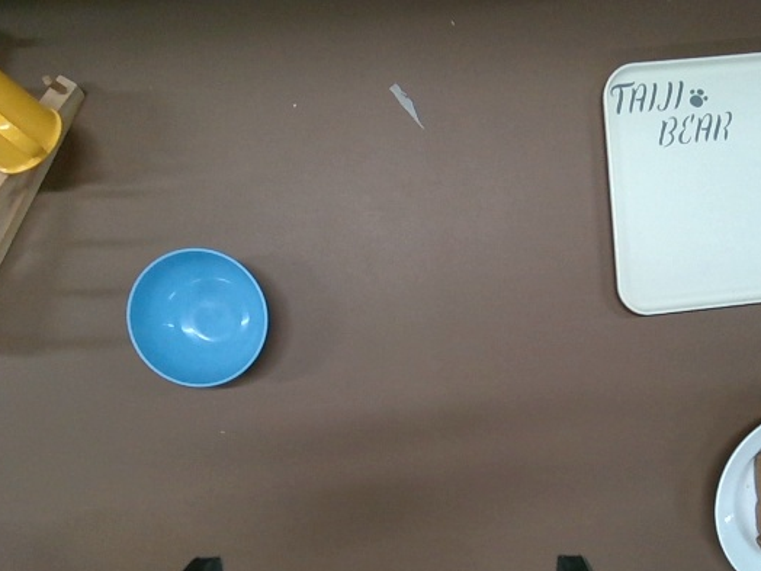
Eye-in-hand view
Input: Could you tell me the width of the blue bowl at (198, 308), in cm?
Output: 13.3 cm or so.
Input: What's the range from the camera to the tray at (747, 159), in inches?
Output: About 23.8 in from the camera.
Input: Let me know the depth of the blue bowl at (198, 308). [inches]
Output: Approximately 22.6 in.
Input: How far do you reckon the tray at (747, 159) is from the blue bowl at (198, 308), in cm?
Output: They're about 60.5 cm apart.
